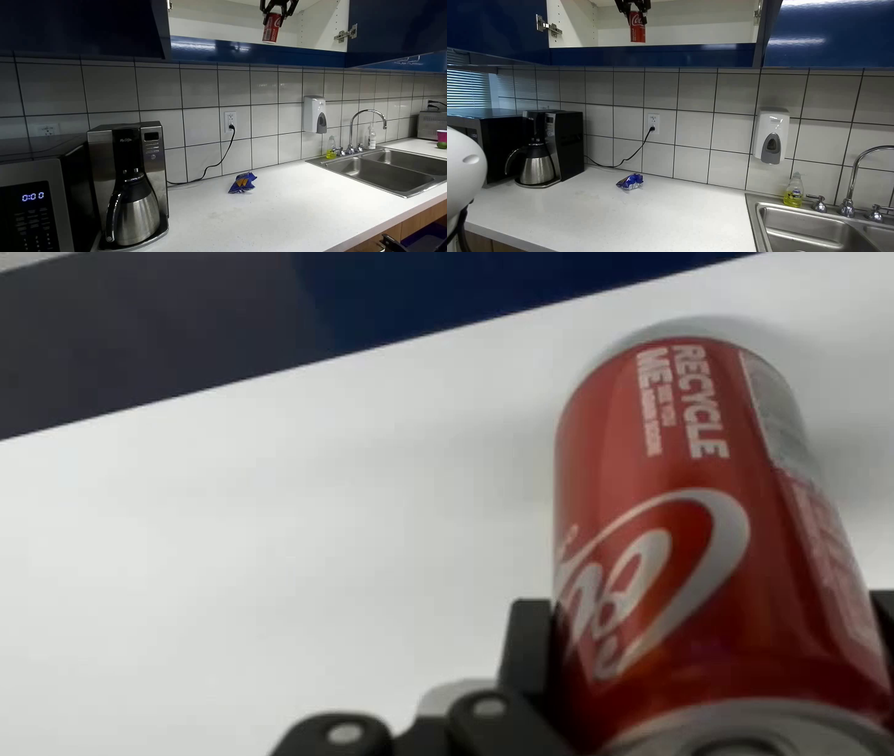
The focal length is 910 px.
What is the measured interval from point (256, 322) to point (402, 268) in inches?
1.49

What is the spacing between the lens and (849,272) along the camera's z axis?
0.655 feet

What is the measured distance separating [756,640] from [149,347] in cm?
17.2

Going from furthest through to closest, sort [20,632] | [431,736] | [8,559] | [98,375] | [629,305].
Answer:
[20,632], [8,559], [98,375], [629,305], [431,736]

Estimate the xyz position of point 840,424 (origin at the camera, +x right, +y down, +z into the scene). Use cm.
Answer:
(10.5, -2.1, 23.5)

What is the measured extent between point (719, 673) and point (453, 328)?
115 mm

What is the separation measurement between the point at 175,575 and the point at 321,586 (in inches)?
1.62

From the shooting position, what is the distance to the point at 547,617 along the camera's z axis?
15.0 centimetres

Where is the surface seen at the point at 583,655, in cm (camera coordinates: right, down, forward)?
(2.0, 2.3, 13.2)

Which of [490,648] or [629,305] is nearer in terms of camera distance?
[629,305]

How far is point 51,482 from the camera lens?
9.47 inches

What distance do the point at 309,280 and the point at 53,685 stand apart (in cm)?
17.1

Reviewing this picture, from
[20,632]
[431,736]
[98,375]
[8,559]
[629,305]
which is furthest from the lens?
[20,632]

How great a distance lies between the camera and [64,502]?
0.807 ft

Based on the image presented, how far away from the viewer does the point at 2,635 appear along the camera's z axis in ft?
0.96

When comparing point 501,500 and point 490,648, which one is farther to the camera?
point 490,648

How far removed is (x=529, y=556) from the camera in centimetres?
27.1

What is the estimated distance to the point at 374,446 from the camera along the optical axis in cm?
23.4

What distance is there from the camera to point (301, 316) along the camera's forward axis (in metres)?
0.23

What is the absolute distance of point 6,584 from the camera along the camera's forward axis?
27.1 centimetres

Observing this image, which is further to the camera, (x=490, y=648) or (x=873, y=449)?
(x=490, y=648)

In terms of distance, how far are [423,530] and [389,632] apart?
0.175 ft

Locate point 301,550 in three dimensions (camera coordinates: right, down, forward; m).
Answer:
(-0.041, 0.014, 0.264)
